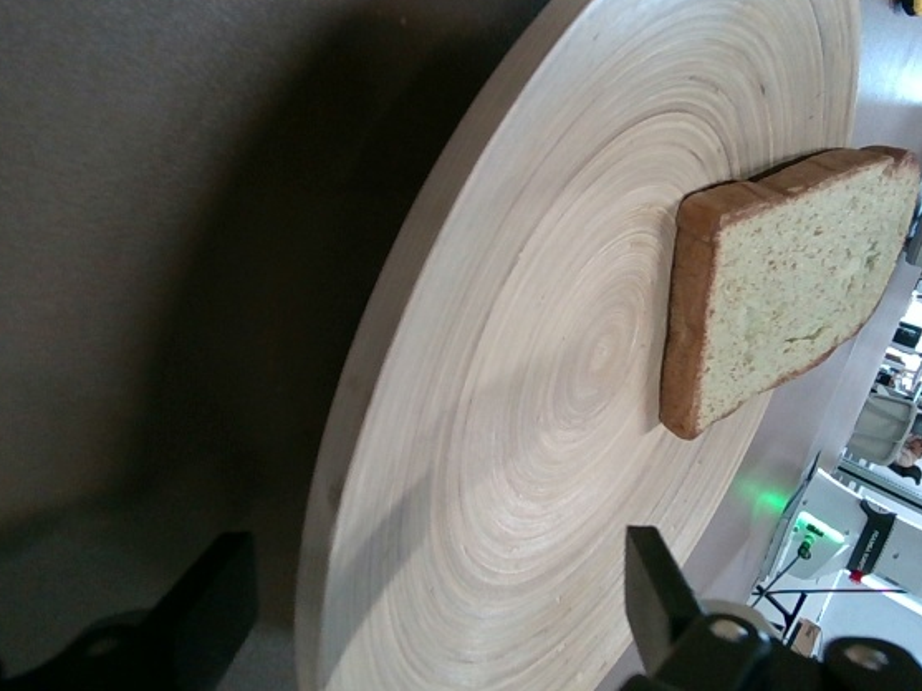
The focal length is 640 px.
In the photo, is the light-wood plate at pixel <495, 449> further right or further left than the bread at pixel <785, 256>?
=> left
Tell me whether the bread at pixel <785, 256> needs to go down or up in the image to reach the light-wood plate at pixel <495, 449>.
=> down
